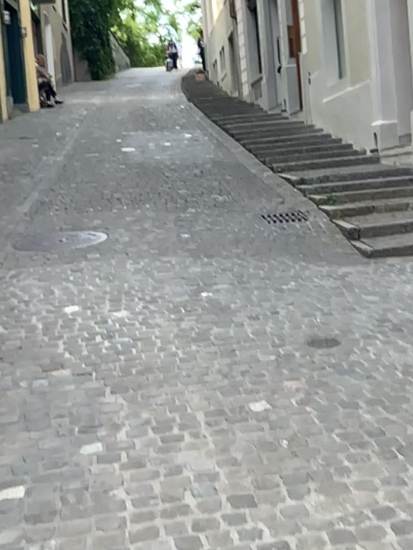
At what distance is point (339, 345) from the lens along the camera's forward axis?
15.7ft

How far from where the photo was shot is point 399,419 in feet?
12.5

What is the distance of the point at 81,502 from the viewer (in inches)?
131

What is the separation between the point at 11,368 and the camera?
4804 mm

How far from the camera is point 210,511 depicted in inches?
126

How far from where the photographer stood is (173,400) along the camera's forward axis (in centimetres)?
419

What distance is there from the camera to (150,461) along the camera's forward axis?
360 centimetres
